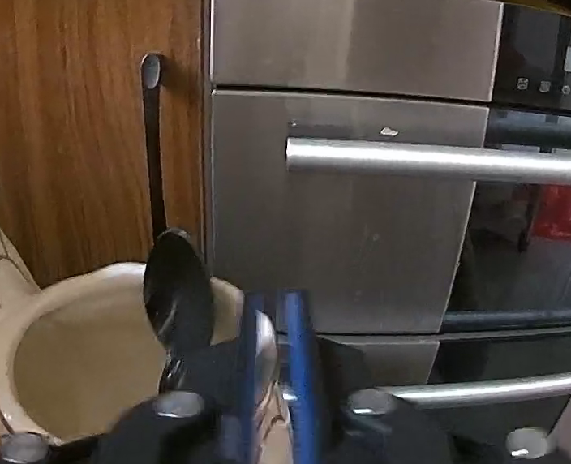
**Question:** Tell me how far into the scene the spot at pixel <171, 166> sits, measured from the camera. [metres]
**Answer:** ~0.354m.

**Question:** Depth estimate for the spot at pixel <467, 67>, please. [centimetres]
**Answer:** ~32.1cm.

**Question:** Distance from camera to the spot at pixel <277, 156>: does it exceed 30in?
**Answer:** No.

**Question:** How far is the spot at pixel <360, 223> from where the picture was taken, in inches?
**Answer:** ~15.0in.

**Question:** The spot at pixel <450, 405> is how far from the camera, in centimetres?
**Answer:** ~40.8cm.

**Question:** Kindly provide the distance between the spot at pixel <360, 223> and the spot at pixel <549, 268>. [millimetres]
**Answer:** ~189mm.

